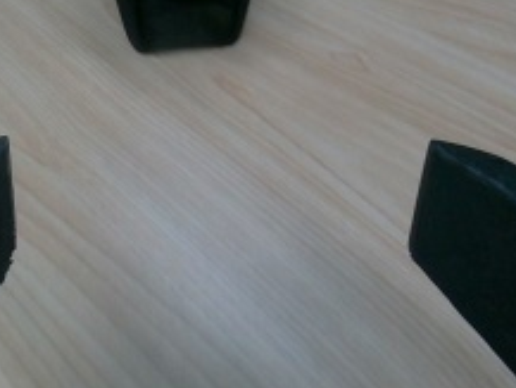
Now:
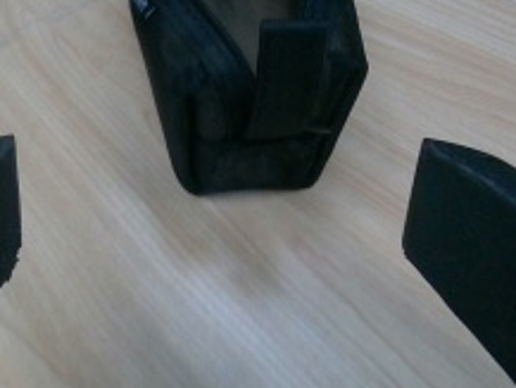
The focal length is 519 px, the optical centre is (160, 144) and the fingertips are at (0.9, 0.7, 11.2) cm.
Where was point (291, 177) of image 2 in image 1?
[216, 35]
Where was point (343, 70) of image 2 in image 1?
out of view
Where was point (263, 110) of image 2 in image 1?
out of view
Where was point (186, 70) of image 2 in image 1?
out of view
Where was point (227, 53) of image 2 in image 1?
out of view
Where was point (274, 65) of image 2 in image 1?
out of view
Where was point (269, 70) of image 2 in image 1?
out of view
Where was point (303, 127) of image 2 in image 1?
out of view
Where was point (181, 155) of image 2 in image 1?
[131, 16]
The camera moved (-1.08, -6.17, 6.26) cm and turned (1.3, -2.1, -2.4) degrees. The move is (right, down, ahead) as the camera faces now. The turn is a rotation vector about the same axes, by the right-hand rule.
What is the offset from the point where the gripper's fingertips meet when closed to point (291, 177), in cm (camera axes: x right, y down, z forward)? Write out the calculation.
Same point in image 1: (216, 35)
Lens distortion: small
Without the rotation = (216, 35) rotated by (-1.3, 2.1, 2.4) degrees = (239, 50)
Parallax in y = 50 - 177 = -127 px
Pixels from centre = 50 - 144 = -94 px
Depth = (focal length * move down - pixels from centre * move ahead) / parallax = (519 * (-6.17) - (-94) * 6.26) / (-127) = (-3202.23 - (-588.44)) / (-127) = -2613.79 / (-127) = 20.6 cm
Right of the camera = (x - centre x) * depth / focal length = (291 - 160) * 20.6 / 519 = 5.2 cm
Down from the camera = (y - centre y) * depth / focal length = (177 - 144) * 20.6 / 519 = 1.3 cm
From the fingertips = (right, down, depth) - fingertips = (5.2, 1.3, 20.6) - (0.9, 0.7, 11.2) = (4.3, 0.6, 9.4) cm
Would the fingertips close on that exact spot? no
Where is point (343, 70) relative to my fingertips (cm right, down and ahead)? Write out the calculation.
Same point in image 1: out of view, so can't triangulate
Estimated depth: about 16.6 cm
Right of the camera = (x - centre x) * depth / focal length = (343 - 160) * 16.6 / 519 = 5.9 cm
Down from the camera = (y - centre y) * depth / focal length = (70 - 144) * 16.6 / 519 = -2.4 cm
From the fingertips = (right, down, depth) - fingertips = (5.9, -2.4, 16.6) - (0.9, 0.7, 11.2) = (5.0, -3.1, 5.4) cm
Would the fingertips close on that exact spot? no
